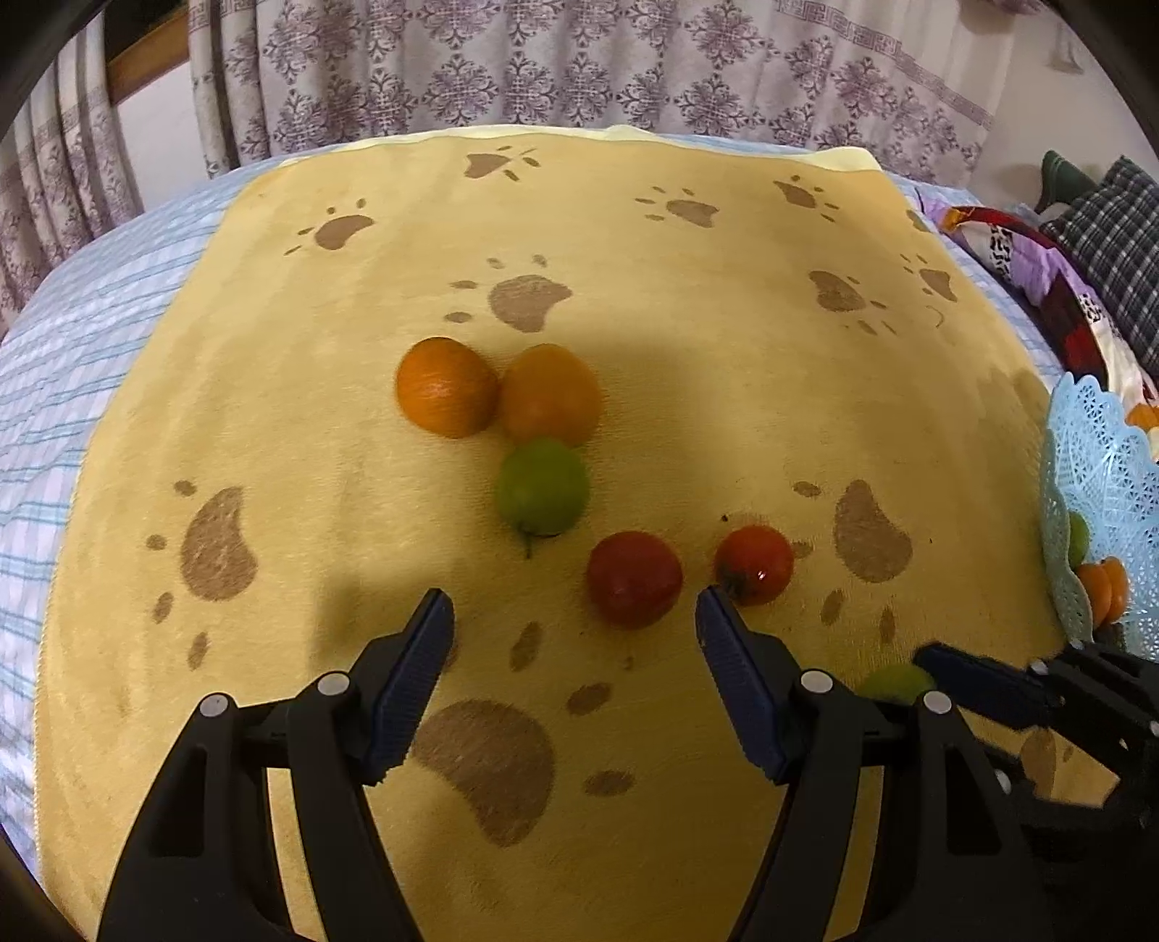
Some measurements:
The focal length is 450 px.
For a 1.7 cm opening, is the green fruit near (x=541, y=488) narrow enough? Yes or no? No
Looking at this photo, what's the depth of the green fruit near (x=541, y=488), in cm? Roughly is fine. The green fruit near (x=541, y=488) sits about 13 cm away.
